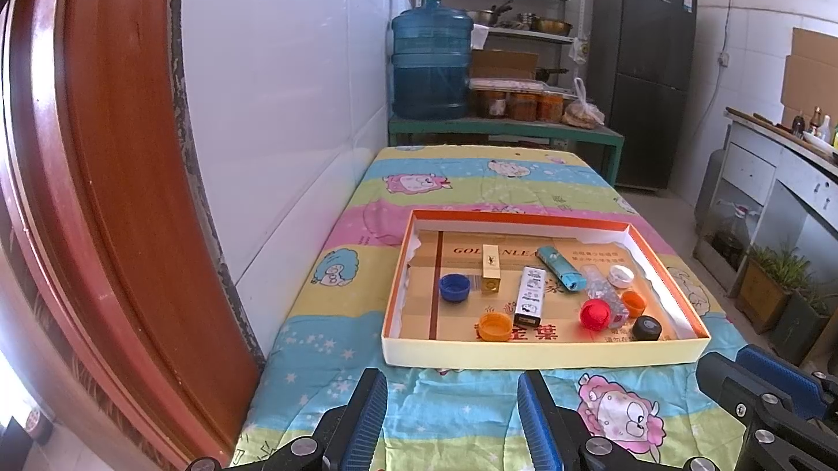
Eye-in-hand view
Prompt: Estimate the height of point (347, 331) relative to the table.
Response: 0 millimetres

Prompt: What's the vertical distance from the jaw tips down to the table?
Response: 121 millimetres

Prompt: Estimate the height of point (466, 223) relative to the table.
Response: 17 millimetres

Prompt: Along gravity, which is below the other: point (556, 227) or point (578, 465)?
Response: point (556, 227)

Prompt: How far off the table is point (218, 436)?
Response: 0 millimetres

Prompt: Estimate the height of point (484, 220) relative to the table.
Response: 22 millimetres

